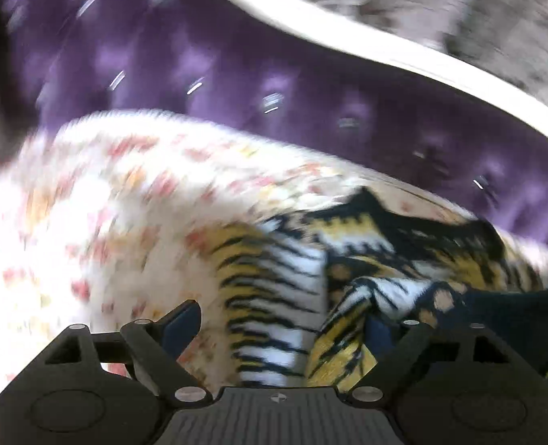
Need the farther of the purple tufted headboard seen at (322, 101) and the floral bedspread seen at (80, 230) from the camera.
A. the purple tufted headboard
B. the floral bedspread
A
What's the camera's distance to the spot at (294, 188)?
A. 57 cm
B. 26 cm
C. 6 cm
D. 12 cm
B
what is distance between the purple tufted headboard seen at (322, 101) and the floral bedspread seen at (80, 230)
A. 16 cm
B. 44 cm
C. 26 cm
C
how far is it the spot at (414, 260) to the spot at (480, 281)
A. 7 cm
B. 3 cm
A
Next: the spot at (414, 260) or the spot at (510, 139), which is closer to the camera?
A. the spot at (510, 139)
B. the spot at (414, 260)
B
Can you tell if the spot at (350, 231) is closer to the camera than the spot at (82, 94)?
A. No
B. Yes
B
